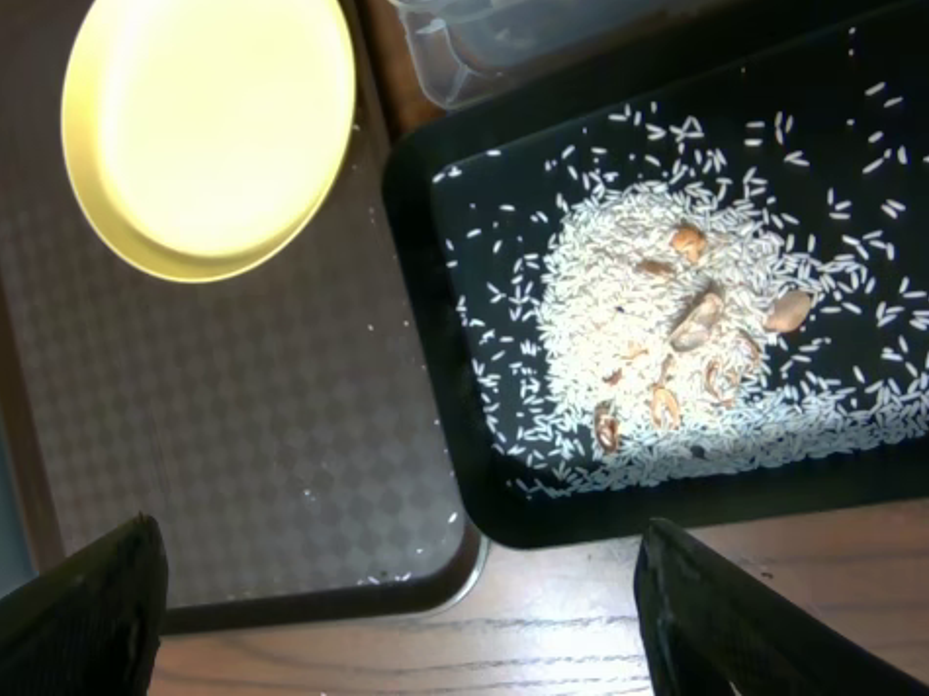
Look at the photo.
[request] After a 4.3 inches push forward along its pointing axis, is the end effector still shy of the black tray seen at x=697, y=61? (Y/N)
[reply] Y.
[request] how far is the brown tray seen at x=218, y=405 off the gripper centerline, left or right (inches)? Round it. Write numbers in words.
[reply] Left by four inches.
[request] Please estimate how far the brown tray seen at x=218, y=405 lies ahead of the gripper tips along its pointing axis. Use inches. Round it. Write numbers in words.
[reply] Nine inches.
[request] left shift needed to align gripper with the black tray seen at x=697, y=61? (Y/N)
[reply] N.
